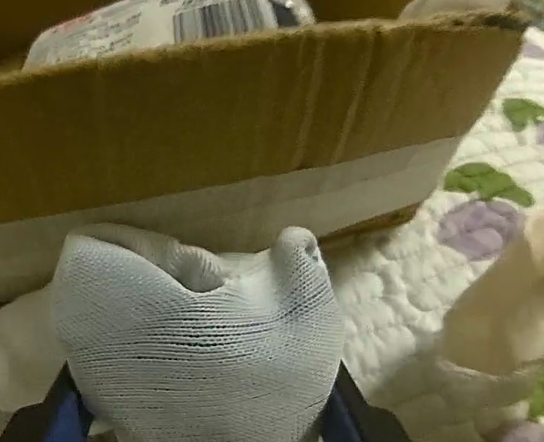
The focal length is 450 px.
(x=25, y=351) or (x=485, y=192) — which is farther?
(x=485, y=192)

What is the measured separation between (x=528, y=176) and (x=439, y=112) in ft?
0.46

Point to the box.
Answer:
(134,142)

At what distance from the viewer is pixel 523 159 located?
0.24 metres

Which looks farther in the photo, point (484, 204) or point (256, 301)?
point (484, 204)

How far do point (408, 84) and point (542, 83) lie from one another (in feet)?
0.95

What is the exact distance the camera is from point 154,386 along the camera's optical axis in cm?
9.3

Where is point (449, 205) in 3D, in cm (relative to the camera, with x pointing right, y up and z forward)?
(9.1, 0.9, 21.9)

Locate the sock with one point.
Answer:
(200, 345)

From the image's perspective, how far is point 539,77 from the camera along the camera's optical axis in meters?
0.32

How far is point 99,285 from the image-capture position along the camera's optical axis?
0.10 meters

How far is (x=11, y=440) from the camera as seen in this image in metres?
0.07

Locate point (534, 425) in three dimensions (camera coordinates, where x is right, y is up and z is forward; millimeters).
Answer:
(102, -73, 137)

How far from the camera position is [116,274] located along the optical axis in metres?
0.10

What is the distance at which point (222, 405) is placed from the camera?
94 mm

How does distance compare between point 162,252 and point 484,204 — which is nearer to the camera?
point 162,252

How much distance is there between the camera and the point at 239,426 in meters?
0.10

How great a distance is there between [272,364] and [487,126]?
0.24 metres

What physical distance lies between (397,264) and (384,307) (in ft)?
0.07
